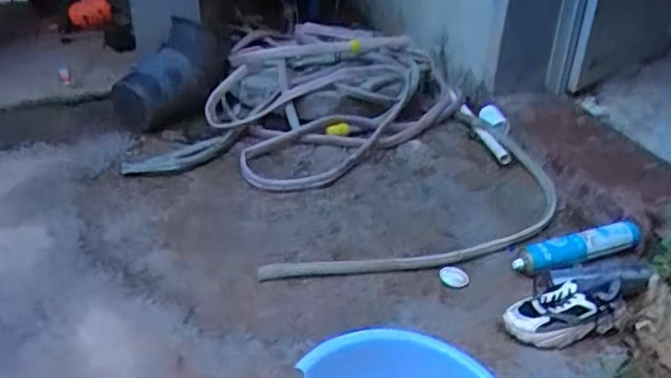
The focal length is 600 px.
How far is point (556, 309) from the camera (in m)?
1.084
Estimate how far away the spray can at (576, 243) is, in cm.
129.2
